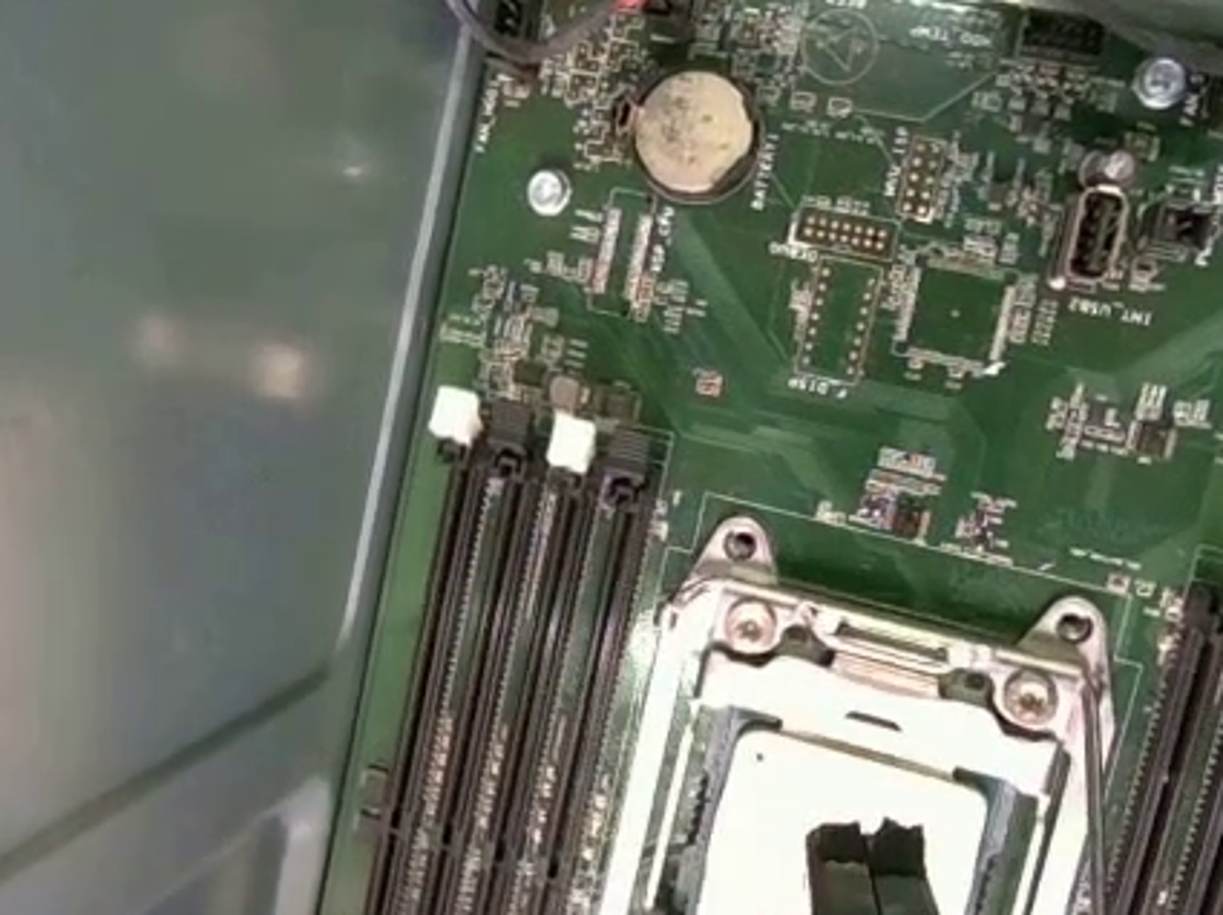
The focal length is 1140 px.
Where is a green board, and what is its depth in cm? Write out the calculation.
Pixel: (858, 355)
Opposite edges: (962, 620), (1080, 46)
Size in the image = sqrt((1080 - 962)^2 + (620 - 46)^2) = 586 px
Physical size ≈ 9.5 cm
Distance from the camera = focal length * physical size / size in the image = 1140 * 9.5 / 586 = 18.5 cm
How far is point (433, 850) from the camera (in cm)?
21.0
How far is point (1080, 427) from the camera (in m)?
0.184
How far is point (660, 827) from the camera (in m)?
0.196
